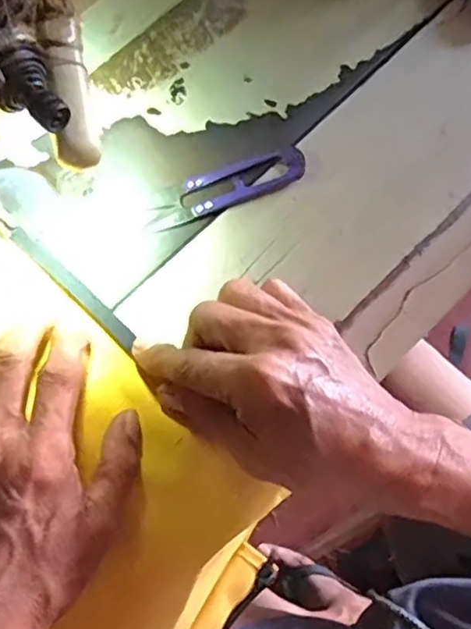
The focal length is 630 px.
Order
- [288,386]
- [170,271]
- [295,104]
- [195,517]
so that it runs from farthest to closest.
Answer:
[295,104] → [170,271] → [195,517] → [288,386]

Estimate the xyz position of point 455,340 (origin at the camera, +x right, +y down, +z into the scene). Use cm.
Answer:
(38.9, 4.7, 111.6)

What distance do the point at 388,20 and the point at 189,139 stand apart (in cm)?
14.6

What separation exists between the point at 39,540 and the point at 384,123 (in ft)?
0.96

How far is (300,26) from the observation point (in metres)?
0.40

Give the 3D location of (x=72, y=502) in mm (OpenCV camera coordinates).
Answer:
(-72, 82, 269)

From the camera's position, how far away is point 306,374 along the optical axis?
0.871 feet

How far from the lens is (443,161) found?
371 millimetres

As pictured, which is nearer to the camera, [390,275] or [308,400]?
[308,400]

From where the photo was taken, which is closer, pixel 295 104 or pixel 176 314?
pixel 176 314

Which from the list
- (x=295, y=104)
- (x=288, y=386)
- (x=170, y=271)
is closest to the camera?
(x=288, y=386)

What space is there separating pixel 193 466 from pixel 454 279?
18.2cm

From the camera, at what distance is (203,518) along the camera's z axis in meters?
0.32

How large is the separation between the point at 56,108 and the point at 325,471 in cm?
18.0

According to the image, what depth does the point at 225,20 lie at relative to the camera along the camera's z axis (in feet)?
1.32

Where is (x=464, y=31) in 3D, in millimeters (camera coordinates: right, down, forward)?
(140, -172, 396)

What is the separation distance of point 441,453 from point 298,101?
224mm

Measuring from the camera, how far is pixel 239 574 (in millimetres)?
379

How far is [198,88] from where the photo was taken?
15.13 inches

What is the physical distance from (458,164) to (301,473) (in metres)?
0.21

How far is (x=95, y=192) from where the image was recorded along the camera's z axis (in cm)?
36.3

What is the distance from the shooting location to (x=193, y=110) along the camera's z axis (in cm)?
38.0

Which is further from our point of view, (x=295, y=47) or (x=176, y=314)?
(x=295, y=47)
